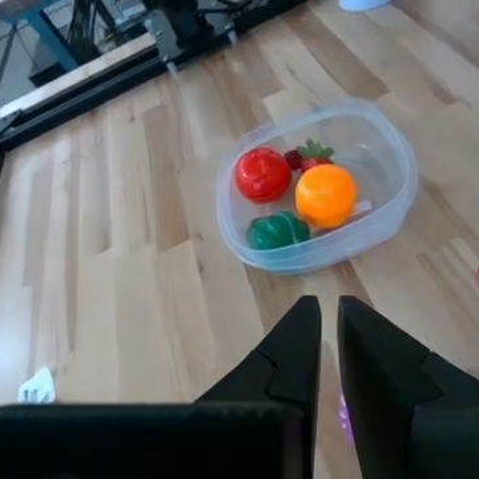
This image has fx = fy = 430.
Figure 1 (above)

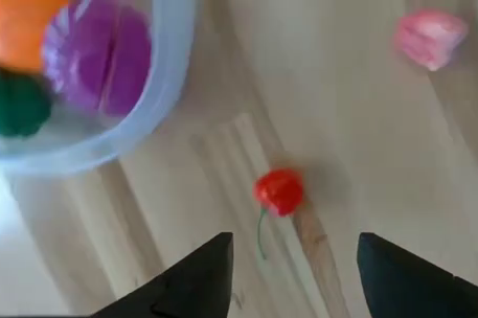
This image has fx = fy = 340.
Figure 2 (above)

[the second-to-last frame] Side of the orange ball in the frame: right.
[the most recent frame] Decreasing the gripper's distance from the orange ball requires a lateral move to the left.
